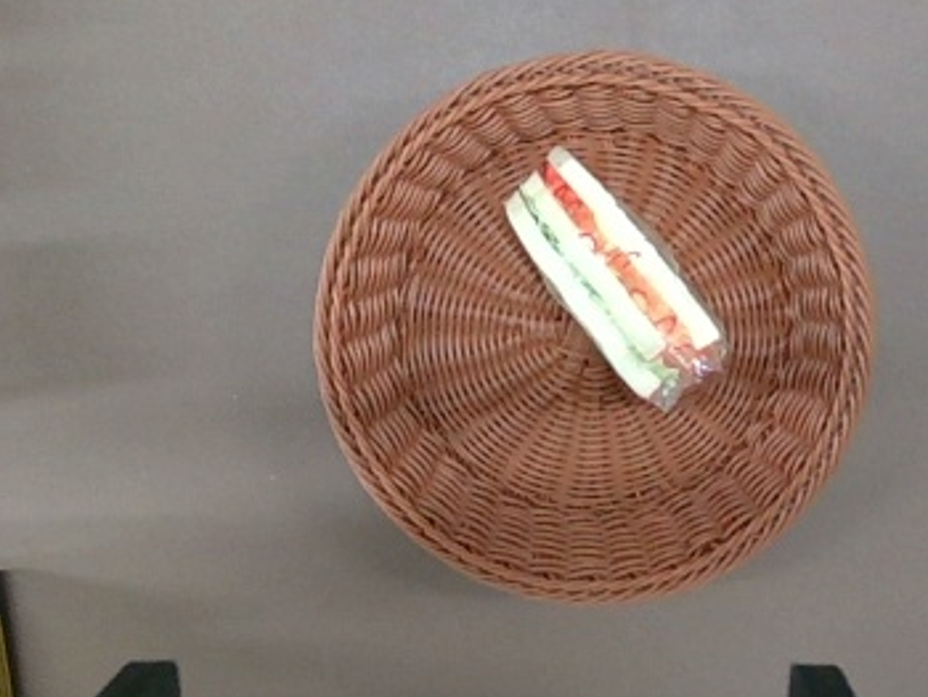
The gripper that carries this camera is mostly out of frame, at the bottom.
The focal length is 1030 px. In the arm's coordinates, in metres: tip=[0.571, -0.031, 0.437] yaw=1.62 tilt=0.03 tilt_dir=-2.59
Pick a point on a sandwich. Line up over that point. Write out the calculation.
Sandwich: pixel (616, 274)
Where the gripper would land: (555, 341)
Offset right in the picture ≈ 0.031 m
Offset up in the picture ≈ 0.043 m
Picture right, in the arm's axes = (cos(yaw), sin(yaw)) = (cos(1.62), sin(1.62)) = (-0.049, 0.999)
Picture up, in the arm's axes = (-sin(yaw), cos(yaw)) = (-0.999, -0.049)
Move = offset right · picture right + offset up · picture up = 0.031 · (-0.049, 0.999) + 0.043 · (-0.999, -0.049) = (-0.044, 0.029) m
Goal = tip + move = (0.571, -0.031) + (-0.044, 0.029) = (0.527, -0.002) m
Distance to move = √((-0.044)² + 0.029²) = 0.053 m
Lined up before the move (within 0.02 m)? 0.053 ≥ 0.02, so no
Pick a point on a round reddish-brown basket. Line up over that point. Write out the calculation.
Round reddish-brown basket: pixel (433, 430)
Where the gripper would land: (555, 341)
Offset right in the picture ≈ -0.071 m
Offset up in the picture ≈ -0.052 m
Picture right, in the arm's axes = (cos(yaw), sin(yaw)) = (cos(1.62), sin(1.62)) = (-0.049, 0.999)
Picture up, in the arm's axes = (-sin(yaw), cos(yaw)) = (-0.999, -0.049)
Move = offset right · picture right + offset up · picture up = -0.071 · (-0.049, 0.999) + (-0.052) · (-0.999, -0.049) = (0.055, -0.068) m
Goal = tip + move = (0.571, -0.031) + (0.055, -0.068) = (0.626, -0.099) m
Distance to move = √(0.055² + (-0.068)²) = 0.087 m
Lined up before the move (within 0.02 m)? 0.087 ≥ 0.02, so no
